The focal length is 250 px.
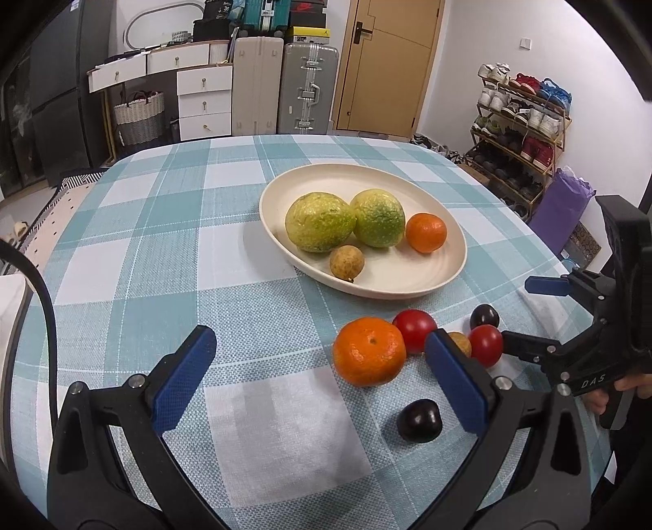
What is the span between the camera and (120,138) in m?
1.282

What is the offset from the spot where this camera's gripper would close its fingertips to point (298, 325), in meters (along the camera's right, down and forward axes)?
(-0.015, 0.017, 0.049)

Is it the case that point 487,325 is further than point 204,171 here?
No

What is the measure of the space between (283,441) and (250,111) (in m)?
1.802

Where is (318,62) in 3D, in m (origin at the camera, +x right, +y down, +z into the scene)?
(-0.006, -1.272, 1.297)

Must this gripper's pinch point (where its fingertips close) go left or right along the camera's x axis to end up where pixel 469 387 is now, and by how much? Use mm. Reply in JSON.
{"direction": "right", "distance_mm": 49}

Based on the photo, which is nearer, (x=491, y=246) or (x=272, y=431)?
(x=272, y=431)

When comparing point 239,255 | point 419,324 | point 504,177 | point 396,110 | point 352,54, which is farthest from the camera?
point 396,110

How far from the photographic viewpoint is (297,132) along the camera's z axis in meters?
1.651

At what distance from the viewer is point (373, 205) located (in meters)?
0.216

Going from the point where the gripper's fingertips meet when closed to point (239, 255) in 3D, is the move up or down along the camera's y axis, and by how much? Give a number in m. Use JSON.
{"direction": "up", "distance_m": 0.035}

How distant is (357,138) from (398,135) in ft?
7.659

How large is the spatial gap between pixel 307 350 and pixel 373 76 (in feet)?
8.360

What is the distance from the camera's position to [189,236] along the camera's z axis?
0.232 m

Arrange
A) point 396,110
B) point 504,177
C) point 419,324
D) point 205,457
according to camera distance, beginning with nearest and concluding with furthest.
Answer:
point 205,457
point 419,324
point 504,177
point 396,110

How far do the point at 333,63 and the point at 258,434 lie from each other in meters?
1.829

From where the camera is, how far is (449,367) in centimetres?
7.8

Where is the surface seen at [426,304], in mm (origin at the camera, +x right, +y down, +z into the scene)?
(95, 43, 207)

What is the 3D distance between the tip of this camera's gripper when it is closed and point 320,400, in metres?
0.058

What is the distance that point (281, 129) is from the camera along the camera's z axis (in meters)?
1.611

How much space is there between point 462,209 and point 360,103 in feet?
7.422

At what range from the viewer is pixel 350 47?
1.666 metres

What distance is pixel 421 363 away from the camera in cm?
16.5

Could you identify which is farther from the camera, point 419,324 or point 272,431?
point 419,324

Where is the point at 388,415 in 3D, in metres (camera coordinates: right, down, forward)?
(0.045, 0.104, 0.135)

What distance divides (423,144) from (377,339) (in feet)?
8.311

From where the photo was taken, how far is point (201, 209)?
0.267 metres
